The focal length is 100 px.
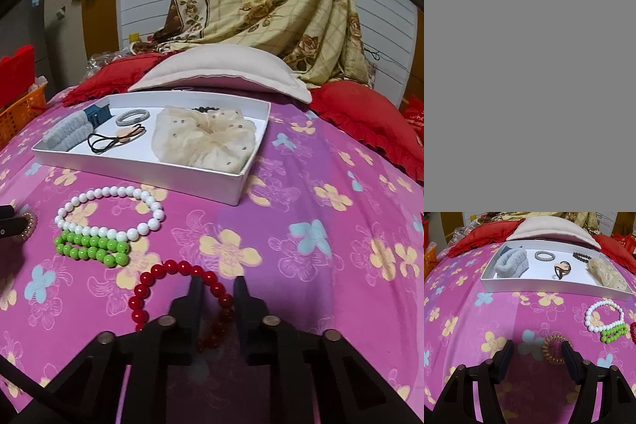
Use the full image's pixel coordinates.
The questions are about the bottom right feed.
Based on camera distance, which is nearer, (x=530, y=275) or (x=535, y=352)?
(x=535, y=352)

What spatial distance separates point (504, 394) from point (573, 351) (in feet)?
0.32

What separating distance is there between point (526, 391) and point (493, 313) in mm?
121

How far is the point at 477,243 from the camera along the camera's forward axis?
1.033ft

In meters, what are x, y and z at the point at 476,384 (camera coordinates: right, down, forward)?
(-0.072, 0.088, 0.098)

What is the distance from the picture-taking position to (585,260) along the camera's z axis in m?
0.23

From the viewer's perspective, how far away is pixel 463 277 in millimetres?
208

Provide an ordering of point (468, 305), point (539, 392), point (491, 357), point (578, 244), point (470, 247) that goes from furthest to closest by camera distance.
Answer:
point (578, 244)
point (470, 247)
point (468, 305)
point (491, 357)
point (539, 392)

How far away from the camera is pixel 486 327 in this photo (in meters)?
0.14

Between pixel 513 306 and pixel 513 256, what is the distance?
92 millimetres

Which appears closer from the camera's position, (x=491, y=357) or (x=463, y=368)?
(x=463, y=368)

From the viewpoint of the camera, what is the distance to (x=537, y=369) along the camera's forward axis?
111mm

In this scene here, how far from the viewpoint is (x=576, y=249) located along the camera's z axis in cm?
25.5

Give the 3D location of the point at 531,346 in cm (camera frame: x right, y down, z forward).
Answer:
(0.1, 3.6, 12.6)

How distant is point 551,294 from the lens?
16.9cm

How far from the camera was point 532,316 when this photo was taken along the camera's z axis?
148 millimetres

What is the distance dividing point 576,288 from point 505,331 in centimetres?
13.6
